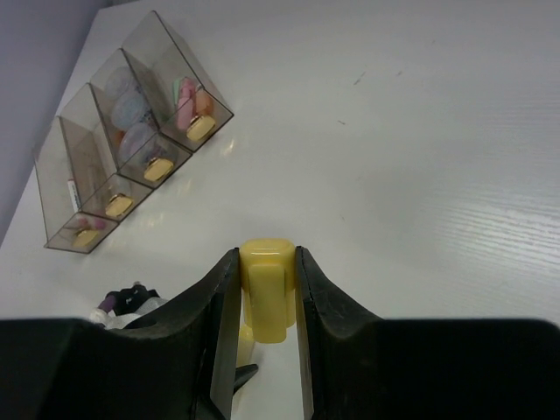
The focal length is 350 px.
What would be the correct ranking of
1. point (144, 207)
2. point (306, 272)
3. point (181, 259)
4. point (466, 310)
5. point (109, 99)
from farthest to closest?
point (109, 99), point (144, 207), point (181, 259), point (466, 310), point (306, 272)

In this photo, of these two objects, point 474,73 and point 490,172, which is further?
point 474,73

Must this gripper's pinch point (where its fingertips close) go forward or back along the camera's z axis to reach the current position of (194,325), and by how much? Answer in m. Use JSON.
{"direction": "back", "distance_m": 0.077}

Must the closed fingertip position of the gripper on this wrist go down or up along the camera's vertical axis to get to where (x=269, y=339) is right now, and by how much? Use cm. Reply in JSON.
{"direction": "down", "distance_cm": 3.4}

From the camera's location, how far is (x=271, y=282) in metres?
0.13

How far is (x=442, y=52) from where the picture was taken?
339mm

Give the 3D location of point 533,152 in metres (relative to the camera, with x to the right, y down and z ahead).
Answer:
(0.204, -0.049, 0.278)

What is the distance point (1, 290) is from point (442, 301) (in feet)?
2.38

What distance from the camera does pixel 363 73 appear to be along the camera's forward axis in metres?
0.38

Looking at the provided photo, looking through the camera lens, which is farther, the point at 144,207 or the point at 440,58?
the point at 144,207

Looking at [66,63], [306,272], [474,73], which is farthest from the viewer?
[66,63]

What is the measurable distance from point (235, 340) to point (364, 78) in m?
0.34

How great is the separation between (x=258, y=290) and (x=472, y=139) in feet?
0.86

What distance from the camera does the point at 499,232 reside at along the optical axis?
0.900 ft

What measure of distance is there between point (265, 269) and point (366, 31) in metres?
0.36

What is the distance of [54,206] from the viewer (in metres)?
0.52

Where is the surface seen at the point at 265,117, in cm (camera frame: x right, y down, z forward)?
(-2.0, -11.7, 42.6)

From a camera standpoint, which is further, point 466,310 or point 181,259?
point 181,259

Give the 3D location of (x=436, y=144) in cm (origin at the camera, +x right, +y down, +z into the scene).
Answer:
(14.2, -6.2, 31.7)

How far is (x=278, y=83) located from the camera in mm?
431

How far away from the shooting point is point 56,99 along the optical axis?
2.373ft

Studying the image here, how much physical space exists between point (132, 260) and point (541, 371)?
19.68 inches

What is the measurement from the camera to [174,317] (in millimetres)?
79

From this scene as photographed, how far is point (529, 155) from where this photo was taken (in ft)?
0.91

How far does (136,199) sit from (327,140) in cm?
28.2

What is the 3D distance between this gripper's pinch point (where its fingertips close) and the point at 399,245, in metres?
0.20

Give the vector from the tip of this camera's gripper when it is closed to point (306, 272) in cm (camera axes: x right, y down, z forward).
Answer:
(1.3, 0.0, -3.6)
